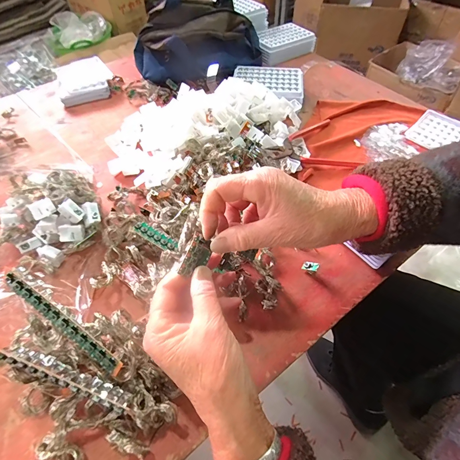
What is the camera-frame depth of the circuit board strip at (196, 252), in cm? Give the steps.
Edge pixels: (200, 234), (180, 275)
Real size across the line of sight: about 3.9 cm
Size in the image = sqrt((200 - 180)^2 + (275 - 234)^2) = 46 px
Focal length: about 300 px
Distance = focal length * real size / size in the image = 300 * 3.9 / 46 = 25.4 cm
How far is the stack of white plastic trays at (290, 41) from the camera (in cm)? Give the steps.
Edge pixels: (261, 55), (315, 36)
Real size across the line of sight: about 12.8 cm
Size in the image = sqrt((315 - 261)^2 + (55 - 36)^2) = 57 px
Distance = focal length * real size / size in the image = 300 * 12.8 / 57 = 67.4 cm
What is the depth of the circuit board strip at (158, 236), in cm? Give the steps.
Edge pixels: (134, 225), (177, 249)
Real size across the line of sight: about 5.6 cm
Size in the image = sqrt((177 - 134)^2 + (249 - 225)^2) = 49 px
Distance = focal length * real size / size in the image = 300 * 5.6 / 49 = 34.3 cm
